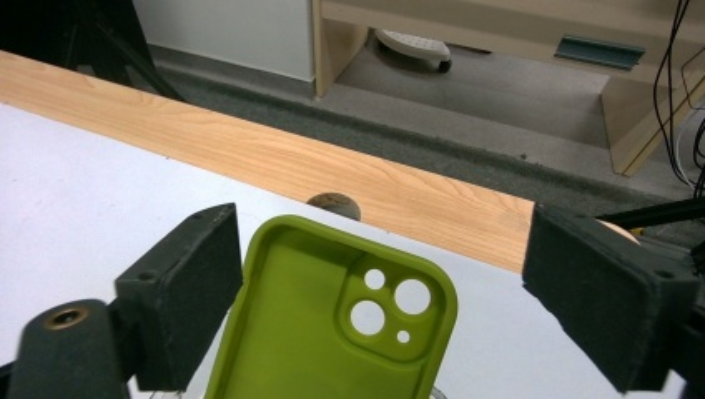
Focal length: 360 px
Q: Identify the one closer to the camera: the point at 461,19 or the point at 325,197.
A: The point at 325,197
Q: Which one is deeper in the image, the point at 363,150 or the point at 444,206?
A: The point at 363,150
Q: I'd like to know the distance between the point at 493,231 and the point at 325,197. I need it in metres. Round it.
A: 0.14m
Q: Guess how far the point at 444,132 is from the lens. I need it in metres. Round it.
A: 1.40m
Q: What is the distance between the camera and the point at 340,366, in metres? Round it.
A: 0.13m
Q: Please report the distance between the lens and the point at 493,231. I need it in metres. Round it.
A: 0.30m
